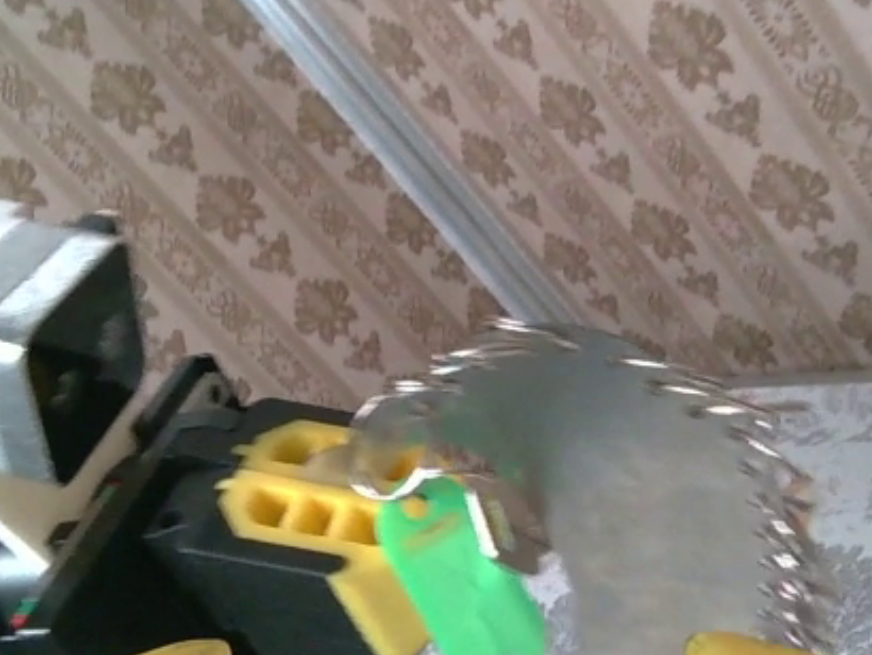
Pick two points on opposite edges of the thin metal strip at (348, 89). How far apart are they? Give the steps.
Physical size ≈ 5.6 cm
Edges: (332, 104), (374, 68)
Apparent size = sqrt((374 - 332)^2 + (104 - 68)^2) = 55 px
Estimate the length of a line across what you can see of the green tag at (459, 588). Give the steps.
Physical size ≈ 2.0 cm
Edges: (420, 613), (499, 564)
Apparent size = sqrt((499 - 420)^2 + (613 - 564)^2) = 93 px
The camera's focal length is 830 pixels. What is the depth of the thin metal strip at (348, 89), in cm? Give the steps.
Distance from the camera = focal length * physical size / apparent size = 830 * 5.6 / 55 = 84.5 cm
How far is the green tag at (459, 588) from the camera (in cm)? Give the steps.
Distance from the camera = focal length * physical size / apparent size = 830 * 2.0 / 93 = 17.8 cm
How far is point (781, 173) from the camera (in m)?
0.607
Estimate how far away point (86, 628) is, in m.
0.173
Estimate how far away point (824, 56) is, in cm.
52.0
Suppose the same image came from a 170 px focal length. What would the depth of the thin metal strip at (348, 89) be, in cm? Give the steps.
Distance from the camera = focal length * physical size / apparent size = 170 * 5.6 / 55 = 17.3 cm
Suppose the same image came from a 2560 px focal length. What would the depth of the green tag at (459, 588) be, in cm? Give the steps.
Distance from the camera = focal length * physical size / apparent size = 2560 * 2.0 / 93 = 55.1 cm
